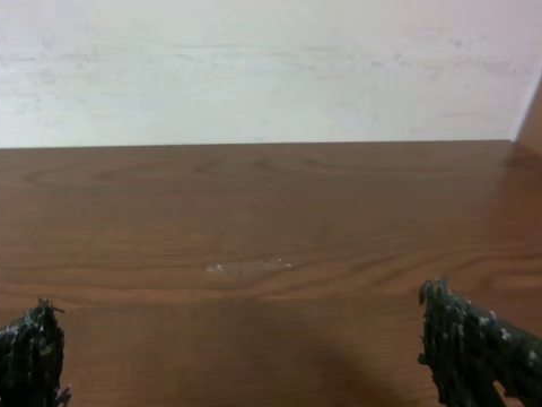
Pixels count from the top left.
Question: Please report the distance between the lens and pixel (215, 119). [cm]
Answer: around 59.2 cm

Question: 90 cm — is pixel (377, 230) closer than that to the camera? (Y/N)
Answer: Y

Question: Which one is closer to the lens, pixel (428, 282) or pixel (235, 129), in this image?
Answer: pixel (428, 282)

